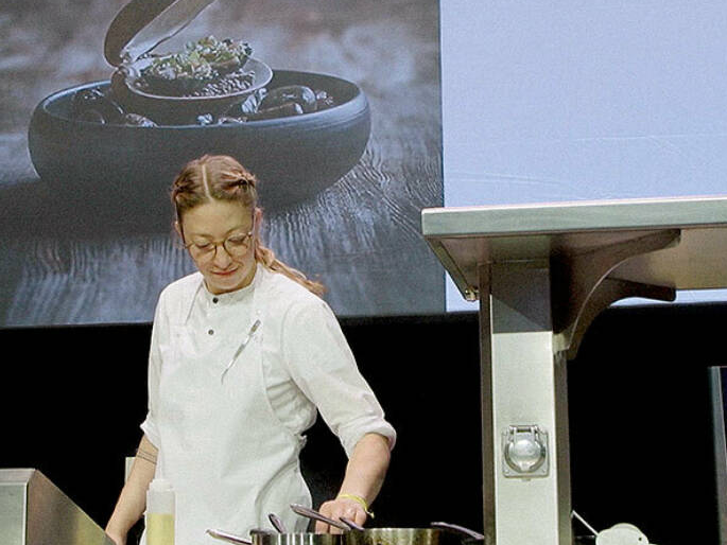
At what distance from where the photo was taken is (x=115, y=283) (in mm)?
3429

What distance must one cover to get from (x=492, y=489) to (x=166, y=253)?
189cm

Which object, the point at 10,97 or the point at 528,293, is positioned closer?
the point at 528,293

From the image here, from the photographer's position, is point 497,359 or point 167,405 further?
point 167,405

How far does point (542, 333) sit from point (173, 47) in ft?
6.67

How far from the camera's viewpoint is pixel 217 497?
9.10ft

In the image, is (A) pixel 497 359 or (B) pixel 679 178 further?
(B) pixel 679 178

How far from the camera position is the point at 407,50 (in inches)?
133

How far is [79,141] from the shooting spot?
3480 millimetres

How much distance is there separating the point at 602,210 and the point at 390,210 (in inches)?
71.3

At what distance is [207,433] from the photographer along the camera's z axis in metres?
2.79

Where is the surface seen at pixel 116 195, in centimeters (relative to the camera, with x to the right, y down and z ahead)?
(-55, -17, 345)

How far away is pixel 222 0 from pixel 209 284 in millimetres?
939

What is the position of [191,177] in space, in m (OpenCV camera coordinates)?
(-0.30, -0.16, 2.69)

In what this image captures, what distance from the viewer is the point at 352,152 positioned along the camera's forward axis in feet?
11.1

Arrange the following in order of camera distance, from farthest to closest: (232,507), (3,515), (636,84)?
(636,84), (232,507), (3,515)

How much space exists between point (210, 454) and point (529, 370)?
1.25 meters

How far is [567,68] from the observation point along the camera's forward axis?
330 cm

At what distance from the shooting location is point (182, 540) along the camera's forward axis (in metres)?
2.75

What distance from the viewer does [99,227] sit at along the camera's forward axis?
11.3 ft

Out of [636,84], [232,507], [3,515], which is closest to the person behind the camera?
[3,515]

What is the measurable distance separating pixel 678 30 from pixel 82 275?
4.58ft

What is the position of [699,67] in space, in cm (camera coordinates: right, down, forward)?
(70, -43, 324)
